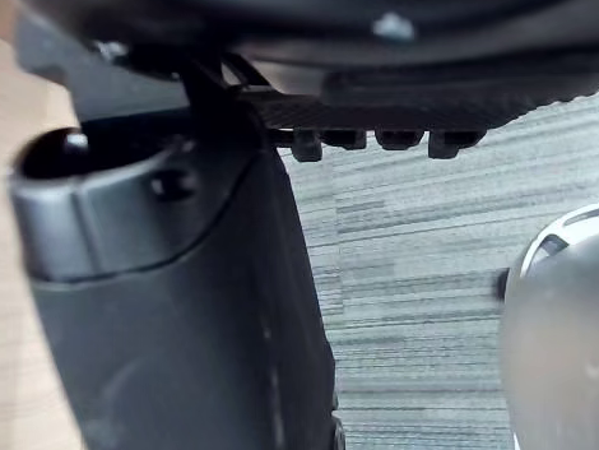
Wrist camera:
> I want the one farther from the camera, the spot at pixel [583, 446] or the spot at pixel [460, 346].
The spot at pixel [460, 346].
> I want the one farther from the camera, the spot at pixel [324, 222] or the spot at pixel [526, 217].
The spot at pixel [324, 222].
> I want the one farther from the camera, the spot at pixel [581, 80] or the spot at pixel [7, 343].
The spot at pixel [7, 343].
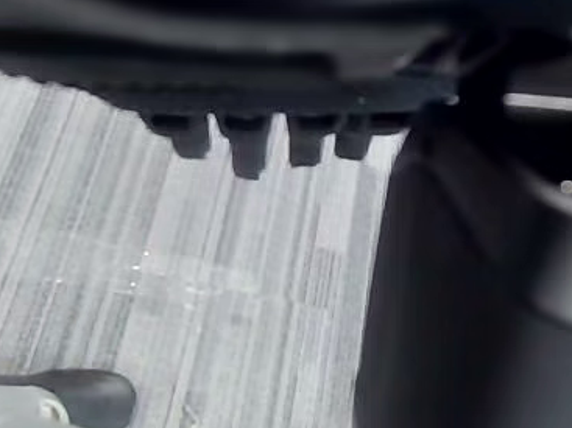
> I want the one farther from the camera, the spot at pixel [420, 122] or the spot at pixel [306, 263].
The spot at pixel [306, 263].
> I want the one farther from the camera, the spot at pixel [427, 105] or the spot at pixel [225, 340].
The spot at pixel [225, 340].
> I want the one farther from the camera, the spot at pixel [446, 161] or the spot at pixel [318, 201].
The spot at pixel [318, 201].
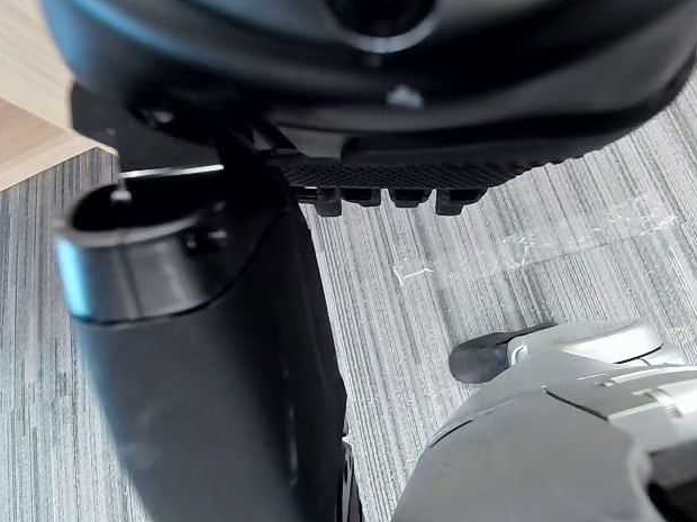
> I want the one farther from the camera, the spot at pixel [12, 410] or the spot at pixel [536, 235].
The spot at pixel [12, 410].
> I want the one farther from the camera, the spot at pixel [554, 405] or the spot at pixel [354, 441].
The spot at pixel [354, 441].
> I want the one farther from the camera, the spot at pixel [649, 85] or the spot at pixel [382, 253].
The spot at pixel [382, 253].
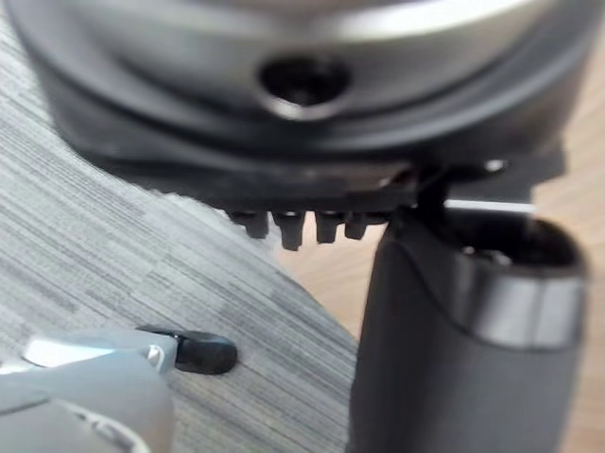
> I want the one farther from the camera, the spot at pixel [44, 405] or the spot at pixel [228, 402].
The spot at pixel [228, 402].
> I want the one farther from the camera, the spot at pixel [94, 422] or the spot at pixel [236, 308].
The spot at pixel [236, 308].
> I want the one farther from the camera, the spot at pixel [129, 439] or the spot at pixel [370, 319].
The spot at pixel [129, 439].
